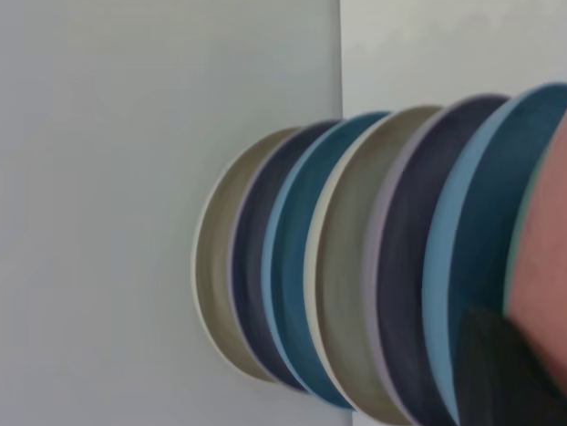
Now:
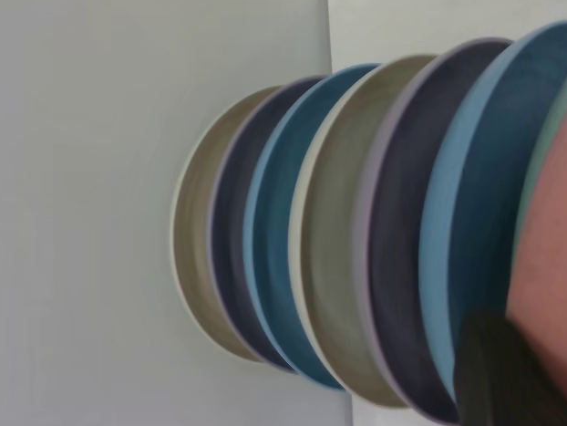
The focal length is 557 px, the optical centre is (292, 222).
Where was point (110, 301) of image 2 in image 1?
[132, 318]
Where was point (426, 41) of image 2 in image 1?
[432, 91]
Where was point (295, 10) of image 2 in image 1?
[312, 56]
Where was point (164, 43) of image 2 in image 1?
[193, 82]
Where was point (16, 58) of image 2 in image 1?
[61, 92]
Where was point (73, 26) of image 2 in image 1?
[113, 65]
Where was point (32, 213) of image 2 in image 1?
[66, 233]
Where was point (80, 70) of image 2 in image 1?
[117, 104]
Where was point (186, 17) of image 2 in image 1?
[213, 60]
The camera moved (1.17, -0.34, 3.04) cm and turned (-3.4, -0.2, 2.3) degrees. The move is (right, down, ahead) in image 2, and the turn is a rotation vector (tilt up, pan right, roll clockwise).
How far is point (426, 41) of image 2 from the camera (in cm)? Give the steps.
Match in image 1: (432, 91)
Lens distortion: small
Without the rotation = (432, 91) rotated by (3.4, 0.2, -2.3) degrees = (430, 50)
Disparity in y = 50 - 41 = 9 px, too small to triangulate
Estimated depth ≈ 41.5 cm
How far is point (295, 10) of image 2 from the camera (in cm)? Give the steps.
Match in image 1: (312, 56)
Lens distortion: small
Without the rotation = (312, 56) rotated by (3.4, 0.2, -2.3) degrees = (307, 19)
Disparity in x = 307 - 295 = 12 px
Pixels from centre = 307 - 292 = 15 px
Depth = (focal length · move right - pixels from centre · move ahead) / disparity = (557 · 1.17 - 15 · 3.04) / 12 = (651.69 - 45.6) / 12 = 606.09 / 12 = 50.5 cm
